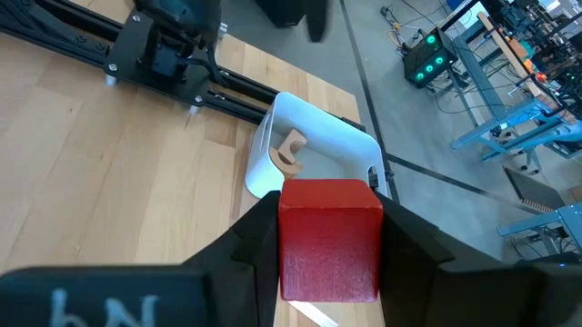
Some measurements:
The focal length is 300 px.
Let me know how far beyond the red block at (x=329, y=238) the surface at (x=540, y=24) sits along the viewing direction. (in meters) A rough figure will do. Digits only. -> 3.0
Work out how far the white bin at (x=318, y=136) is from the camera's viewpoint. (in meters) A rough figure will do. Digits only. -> 0.5
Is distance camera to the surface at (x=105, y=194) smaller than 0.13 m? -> no
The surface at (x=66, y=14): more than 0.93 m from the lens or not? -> no
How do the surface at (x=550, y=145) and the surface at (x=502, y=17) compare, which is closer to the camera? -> surface at (x=502, y=17)
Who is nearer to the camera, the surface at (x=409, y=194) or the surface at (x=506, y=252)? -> surface at (x=409, y=194)
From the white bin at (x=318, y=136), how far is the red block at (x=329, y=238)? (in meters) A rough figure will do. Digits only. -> 0.4
